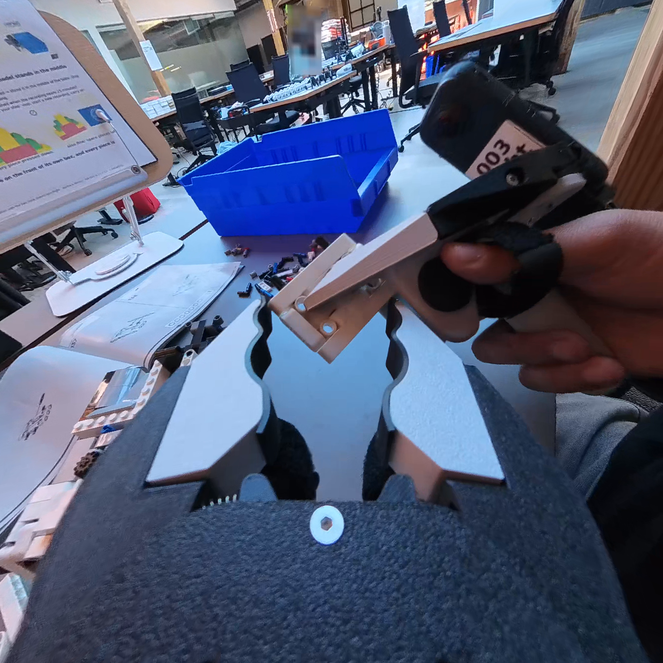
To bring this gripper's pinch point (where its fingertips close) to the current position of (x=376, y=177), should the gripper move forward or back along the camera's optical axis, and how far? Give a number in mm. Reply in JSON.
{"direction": "forward", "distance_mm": 239}

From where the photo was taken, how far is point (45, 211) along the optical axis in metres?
0.351

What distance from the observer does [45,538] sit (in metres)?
0.129

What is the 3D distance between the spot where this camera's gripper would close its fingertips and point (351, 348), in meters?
0.104

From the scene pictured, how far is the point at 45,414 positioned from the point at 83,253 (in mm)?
3797

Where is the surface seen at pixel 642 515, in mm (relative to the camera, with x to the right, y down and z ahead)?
(159, 94, 142)

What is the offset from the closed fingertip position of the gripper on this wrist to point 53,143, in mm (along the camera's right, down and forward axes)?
(-369, -235, 217)

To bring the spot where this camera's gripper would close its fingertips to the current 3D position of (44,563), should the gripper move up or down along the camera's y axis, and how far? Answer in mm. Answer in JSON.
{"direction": "down", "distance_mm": 54}

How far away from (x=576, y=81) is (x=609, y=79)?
0.342 m

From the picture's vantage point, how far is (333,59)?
3.301m

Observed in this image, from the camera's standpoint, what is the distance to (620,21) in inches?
163.92

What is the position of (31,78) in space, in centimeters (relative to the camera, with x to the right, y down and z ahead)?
(-39.0, -32.9, 36.2)

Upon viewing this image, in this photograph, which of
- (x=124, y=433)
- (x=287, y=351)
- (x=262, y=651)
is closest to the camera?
(x=262, y=651)

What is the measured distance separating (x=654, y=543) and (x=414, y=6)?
690.0cm

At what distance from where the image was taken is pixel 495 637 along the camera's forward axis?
3.8 cm

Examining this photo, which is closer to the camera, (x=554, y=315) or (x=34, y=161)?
(x=554, y=315)

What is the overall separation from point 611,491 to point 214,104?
18.784 feet

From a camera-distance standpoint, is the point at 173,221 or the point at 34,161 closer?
the point at 34,161

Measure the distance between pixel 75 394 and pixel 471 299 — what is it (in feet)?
1.123

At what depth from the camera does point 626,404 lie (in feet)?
1.082

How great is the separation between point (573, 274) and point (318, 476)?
17.8 centimetres

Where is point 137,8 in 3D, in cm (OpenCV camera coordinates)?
(-347.6, -579.2, 498.7)

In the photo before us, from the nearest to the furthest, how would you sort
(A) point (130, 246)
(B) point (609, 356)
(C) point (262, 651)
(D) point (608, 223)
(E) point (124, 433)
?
(C) point (262, 651) < (E) point (124, 433) < (D) point (608, 223) < (B) point (609, 356) < (A) point (130, 246)

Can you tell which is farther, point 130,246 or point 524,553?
point 130,246

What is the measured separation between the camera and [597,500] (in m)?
0.172

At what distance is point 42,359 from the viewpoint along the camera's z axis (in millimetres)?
310

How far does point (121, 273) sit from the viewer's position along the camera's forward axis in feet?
1.575
